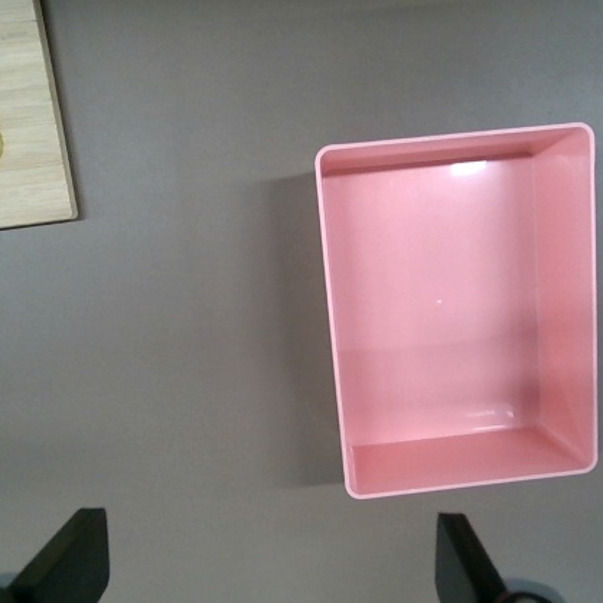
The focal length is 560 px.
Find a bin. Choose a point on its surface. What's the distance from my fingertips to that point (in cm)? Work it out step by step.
Where the fingertips would meet: at (276, 522), depth ~ 16.4 cm
Bin: at (465, 310), depth ~ 59.6 cm
Ahead = object depth - fingertip depth = 59.6 - 16.4 = 43.2 cm
Right of the fingertips ~ 17.2 cm
Down from the fingertips ~ -6.9 cm
Total distance = sqrt(ahead**2 + right**2 + down**2) = sqrt(43.2**2 + 17.2**2 + (-6.9)**2) = 47.0 cm
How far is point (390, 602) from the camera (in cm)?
65.2
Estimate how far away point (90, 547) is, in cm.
13.9
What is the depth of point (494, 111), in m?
0.56
